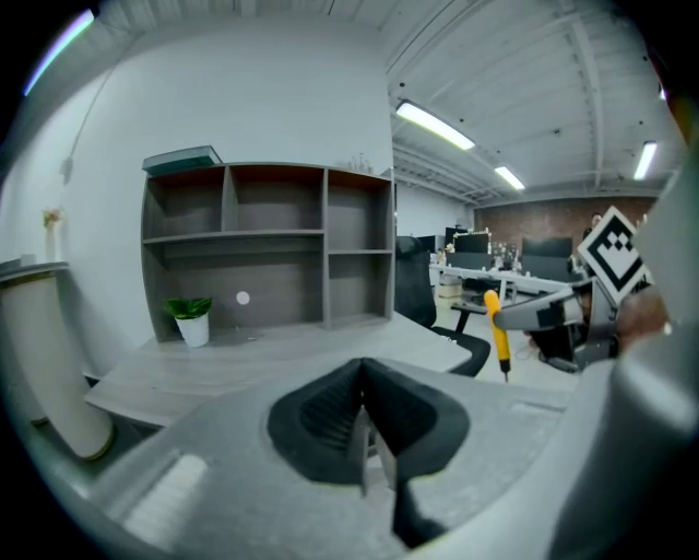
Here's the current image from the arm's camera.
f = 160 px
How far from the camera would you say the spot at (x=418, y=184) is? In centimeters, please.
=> About 337.4 centimeters.
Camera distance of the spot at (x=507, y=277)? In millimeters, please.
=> About 1544 millimeters.
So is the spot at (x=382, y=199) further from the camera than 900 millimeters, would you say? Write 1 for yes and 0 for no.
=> 0
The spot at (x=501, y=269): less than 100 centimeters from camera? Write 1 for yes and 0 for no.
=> 0
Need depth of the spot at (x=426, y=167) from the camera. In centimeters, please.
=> About 288.0 centimeters.
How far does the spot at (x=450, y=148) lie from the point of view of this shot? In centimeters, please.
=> About 213.4 centimeters.
